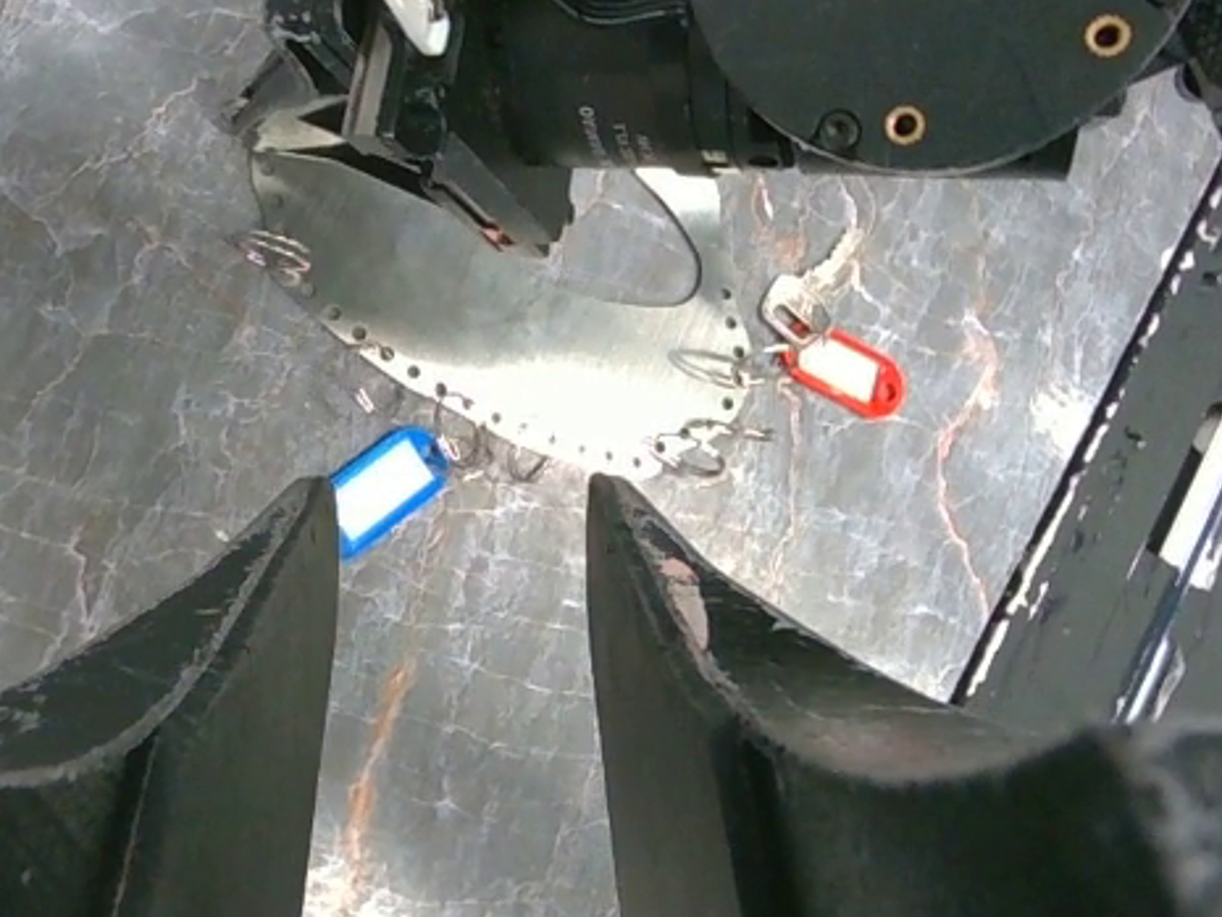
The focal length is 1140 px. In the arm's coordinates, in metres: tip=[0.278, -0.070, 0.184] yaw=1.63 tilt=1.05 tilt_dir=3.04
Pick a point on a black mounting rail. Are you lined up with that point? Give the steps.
Black mounting rail: at (1181, 476)
Where the gripper would land if lowered vertically: (290, 518)
Error right in the picture ~ 0.334 m
Error up in the picture ~ 0.013 m
Picture right, in the arm's axes = (cos(yaw), sin(yaw)) = (cos(1.63), sin(1.63)) = (-0.059, 0.998)
Picture up, in the arm's axes = (-sin(yaw), cos(yaw)) = (-0.998, -0.059)
Move = error right * picture right + error up * picture up = 0.334 * (-0.059, 0.998) + 0.013 * (-0.998, -0.059) = (-0.033, 0.333) m
Target = tip + move = (0.278, -0.070) + (-0.033, 0.333) = (0.245, 0.263) m
Length of the move = sqrt((-0.033)**2 + 0.333**2) = 0.335 m
Lined up (within 0.02 m)? 0.335 >= 0.02, so no
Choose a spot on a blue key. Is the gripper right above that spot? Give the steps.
Blue key: at (387, 490)
Where the gripper would land if lowered vertically: (290, 518)
Error right in the picture ~ 0.026 m
Error up in the picture ~ 0.007 m
Picture right, in the arm's axes = (cos(yaw), sin(yaw)) = (cos(1.63), sin(1.63)) = (-0.059, 0.998)
Picture up, in the arm's axes = (-sin(yaw), cos(yaw)) = (-0.998, -0.059)
Move = error right * picture right + error up * picture up = 0.026 * (-0.059, 0.998) + 0.007 * (-0.998, -0.059) = (-0.009, 0.026) m
Target = tip + move = (0.278, -0.070) + (-0.009, 0.026) = (0.269, -0.044) m
Length of the move = sqrt((-0.009)**2 + 0.026**2) = 0.028 m
Lined up (within 0.02 m)? 0.028 >= 0.02, so no
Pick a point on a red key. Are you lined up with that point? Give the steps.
Red key: at (844, 374)
Where the gripper would land if lowered vertically: (290, 518)
Error right in the picture ~ 0.185 m
Error up in the picture ~ 0.047 m
Picture right, in the arm's axes = (cos(yaw), sin(yaw)) = (cos(1.63), sin(1.63)) = (-0.059, 0.998)
Picture up, in the arm's axes = (-sin(yaw), cos(yaw)) = (-0.998, -0.059)
Move = error right * picture right + error up * picture up = 0.185 * (-0.059, 0.998) + 0.047 * (-0.998, -0.059) = (-0.058, 0.182) m
Target = tip + move = (0.278, -0.070) + (-0.058, 0.182) = (0.220, 0.112) m
Length of the move = sqrt((-0.058)**2 + 0.182**2) = 0.191 m
Lined up (within 0.02 m)? 0.191 >= 0.02, so no
